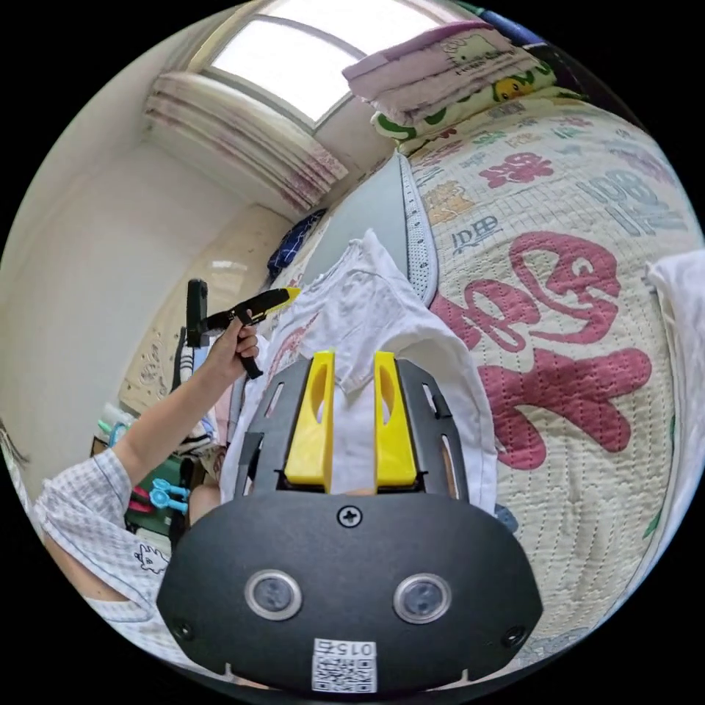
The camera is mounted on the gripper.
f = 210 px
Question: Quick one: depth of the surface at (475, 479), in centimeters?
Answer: About 14.4 centimeters.

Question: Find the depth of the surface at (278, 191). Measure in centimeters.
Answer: About 163.9 centimeters.

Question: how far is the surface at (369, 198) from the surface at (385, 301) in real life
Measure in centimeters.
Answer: About 74.4 centimeters.

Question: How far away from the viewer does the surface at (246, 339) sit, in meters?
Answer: About 0.322 meters.

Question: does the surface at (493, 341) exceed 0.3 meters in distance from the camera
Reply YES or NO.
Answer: NO.

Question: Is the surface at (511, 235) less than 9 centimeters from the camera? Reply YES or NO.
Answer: NO.

